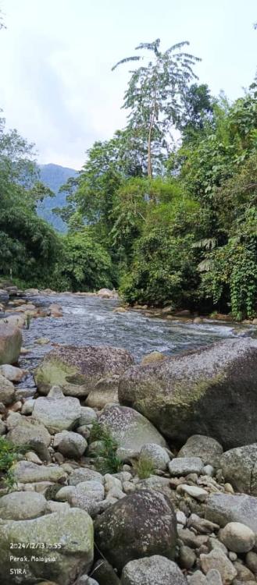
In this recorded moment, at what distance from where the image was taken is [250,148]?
51.4ft

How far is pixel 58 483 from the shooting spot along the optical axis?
259cm

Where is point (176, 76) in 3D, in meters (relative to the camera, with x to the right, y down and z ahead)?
(3.04, -13.81, 25.77)

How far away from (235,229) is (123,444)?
35.3ft

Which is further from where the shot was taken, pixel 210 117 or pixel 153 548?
pixel 210 117

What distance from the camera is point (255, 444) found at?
2.88 meters

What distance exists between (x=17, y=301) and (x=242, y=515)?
38.0 ft

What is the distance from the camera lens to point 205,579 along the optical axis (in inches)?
74.0

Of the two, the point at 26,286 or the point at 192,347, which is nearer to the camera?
the point at 192,347

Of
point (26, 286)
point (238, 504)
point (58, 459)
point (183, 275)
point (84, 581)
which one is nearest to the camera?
point (84, 581)

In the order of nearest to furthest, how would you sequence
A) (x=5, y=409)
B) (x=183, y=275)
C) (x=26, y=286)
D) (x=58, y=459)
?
(x=58, y=459) < (x=5, y=409) < (x=183, y=275) < (x=26, y=286)

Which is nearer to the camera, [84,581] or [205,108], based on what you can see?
[84,581]

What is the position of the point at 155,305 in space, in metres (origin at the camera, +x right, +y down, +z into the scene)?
(0.99, 0.48, 15.09)

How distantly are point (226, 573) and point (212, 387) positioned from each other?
1.47m

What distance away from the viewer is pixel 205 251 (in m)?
14.1

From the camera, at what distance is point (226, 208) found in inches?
539

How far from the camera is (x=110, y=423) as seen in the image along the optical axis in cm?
346

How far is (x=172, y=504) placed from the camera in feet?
7.62

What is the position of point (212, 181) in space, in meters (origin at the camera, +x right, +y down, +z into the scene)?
(2.94, -3.92, 14.23)

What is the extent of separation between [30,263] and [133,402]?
526 inches

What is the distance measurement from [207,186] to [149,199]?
310 inches

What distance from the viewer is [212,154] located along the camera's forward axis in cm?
1509

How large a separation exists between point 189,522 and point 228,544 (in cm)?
26
